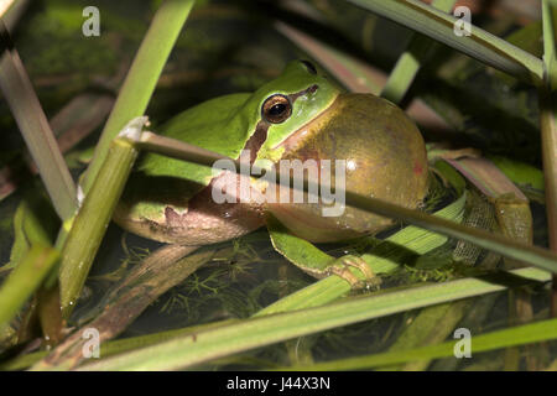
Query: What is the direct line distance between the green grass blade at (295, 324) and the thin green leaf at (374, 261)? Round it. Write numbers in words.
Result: one inch
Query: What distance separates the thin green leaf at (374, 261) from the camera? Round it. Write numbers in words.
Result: five inches
